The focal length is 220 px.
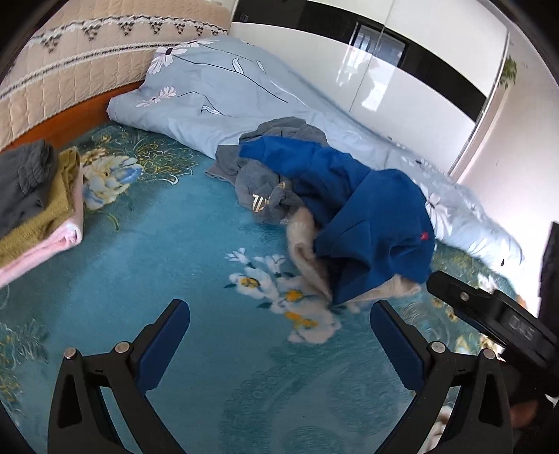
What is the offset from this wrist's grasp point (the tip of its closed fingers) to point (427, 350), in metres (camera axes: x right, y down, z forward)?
(0.058, 0.008, -0.070)

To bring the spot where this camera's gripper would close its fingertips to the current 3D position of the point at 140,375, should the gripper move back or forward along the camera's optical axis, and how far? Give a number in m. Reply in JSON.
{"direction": "back", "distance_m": 0.077}

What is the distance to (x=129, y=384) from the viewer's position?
0.04 metres

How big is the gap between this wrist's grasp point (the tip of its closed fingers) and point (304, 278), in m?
0.20

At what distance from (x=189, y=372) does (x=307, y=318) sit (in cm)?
16.9

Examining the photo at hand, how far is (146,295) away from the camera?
0.23 metres

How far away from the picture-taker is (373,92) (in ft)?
3.55

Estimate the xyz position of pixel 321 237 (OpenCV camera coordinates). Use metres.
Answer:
(0.053, -0.004, 0.260)

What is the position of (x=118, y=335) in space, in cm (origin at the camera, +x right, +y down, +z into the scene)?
(-19.1, 11.3, 18.5)

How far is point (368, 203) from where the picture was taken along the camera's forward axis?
28.7 cm

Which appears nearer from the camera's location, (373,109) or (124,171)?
(124,171)

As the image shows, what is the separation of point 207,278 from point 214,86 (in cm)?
60.8

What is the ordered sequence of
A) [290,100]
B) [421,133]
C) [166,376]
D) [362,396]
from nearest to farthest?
[166,376] < [362,396] < [290,100] < [421,133]

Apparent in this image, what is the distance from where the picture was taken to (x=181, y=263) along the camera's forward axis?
280 millimetres

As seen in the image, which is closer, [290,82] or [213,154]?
[213,154]

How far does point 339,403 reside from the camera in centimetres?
20.0

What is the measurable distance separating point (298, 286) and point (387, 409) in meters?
0.23

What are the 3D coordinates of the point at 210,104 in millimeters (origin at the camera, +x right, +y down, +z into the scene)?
(-206, -414, 532)

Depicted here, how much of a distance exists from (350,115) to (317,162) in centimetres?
75.2

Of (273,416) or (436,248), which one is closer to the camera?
(273,416)

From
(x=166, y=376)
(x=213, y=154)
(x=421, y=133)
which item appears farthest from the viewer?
(x=421, y=133)

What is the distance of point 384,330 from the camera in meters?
0.09

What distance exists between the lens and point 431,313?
32.8cm

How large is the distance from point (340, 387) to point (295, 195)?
0.972ft

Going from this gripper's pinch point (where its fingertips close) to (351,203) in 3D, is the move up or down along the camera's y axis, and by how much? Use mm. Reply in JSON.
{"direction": "up", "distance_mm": 86}

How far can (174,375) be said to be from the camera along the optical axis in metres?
0.18

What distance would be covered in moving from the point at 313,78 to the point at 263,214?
4.408 feet
